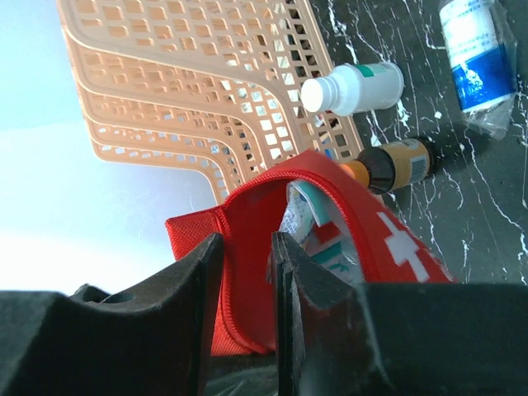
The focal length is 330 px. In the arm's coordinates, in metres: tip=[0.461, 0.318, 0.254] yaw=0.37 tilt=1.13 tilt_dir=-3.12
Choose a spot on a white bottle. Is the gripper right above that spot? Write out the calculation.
White bottle: at (358, 88)
Going straight down, the gripper lands at: (522, 151)
Offset right in the picture: about -0.115 m
Offset up in the picture: about 0.026 m
Picture right, in the arm's axes = (cos(yaw), sin(yaw)) = (cos(0.37), sin(0.37)) = (0.932, 0.362)
Picture up, in the arm's axes = (-sin(yaw), cos(yaw)) = (-0.362, 0.932)
Move = offset right * picture right + offset up * picture up = -0.115 * (0.932, 0.362) + 0.026 * (-0.362, 0.932) = (-0.117, -0.017) m
Target = tip + move = (0.461, 0.318) + (-0.117, -0.017) = (0.344, 0.301) m
Distance to move = sqrt((-0.117)^2 + (-0.017)^2) = 0.118 m
Lined up (within 0.02 m)? 0.118 >= 0.02, so no
